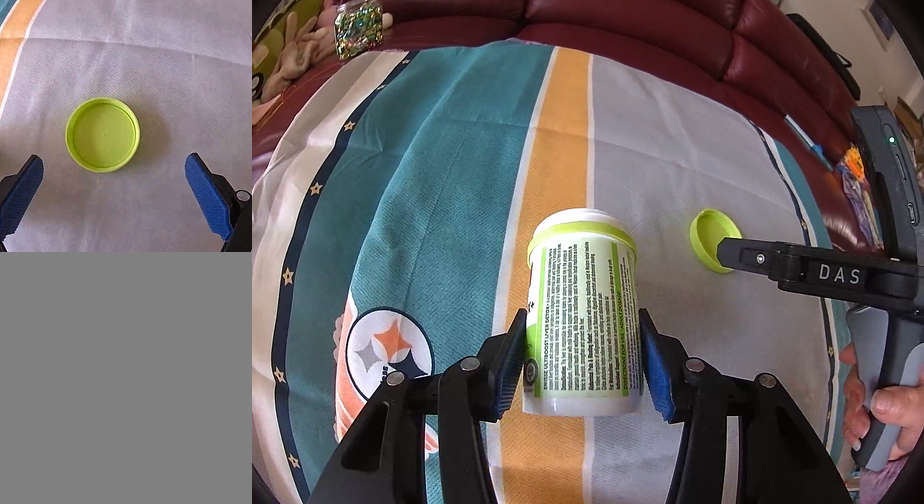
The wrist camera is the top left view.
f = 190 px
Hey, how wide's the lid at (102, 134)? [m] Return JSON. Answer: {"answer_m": 0.058}
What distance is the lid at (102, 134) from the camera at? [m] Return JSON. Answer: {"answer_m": 0.150}
